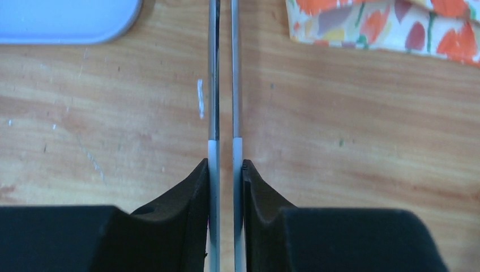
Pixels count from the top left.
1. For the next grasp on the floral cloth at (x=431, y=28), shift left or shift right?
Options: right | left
right
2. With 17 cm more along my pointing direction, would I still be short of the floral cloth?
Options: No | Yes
No
